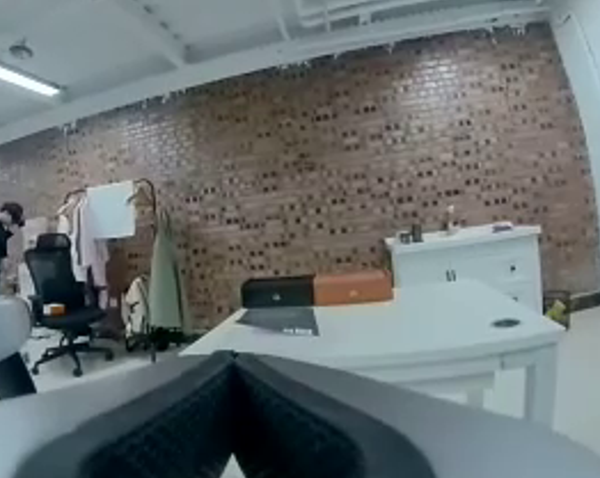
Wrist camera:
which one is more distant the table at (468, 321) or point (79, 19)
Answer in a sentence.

In terms of distance to the camera, between the table at (468, 321) and point (79, 19) the larger belongs to point (79, 19).

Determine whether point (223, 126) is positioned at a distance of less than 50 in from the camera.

No.

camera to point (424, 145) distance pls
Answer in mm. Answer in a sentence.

The camera is separated from point (424, 145) by 2657 mm.

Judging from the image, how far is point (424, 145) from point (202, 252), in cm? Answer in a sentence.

The actual distance between point (424, 145) and point (202, 252) is close to 207.6 cm.

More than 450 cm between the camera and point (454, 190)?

No.

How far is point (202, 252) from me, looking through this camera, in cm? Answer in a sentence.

Point (202, 252) appears at a camera distance of 300.0 cm.

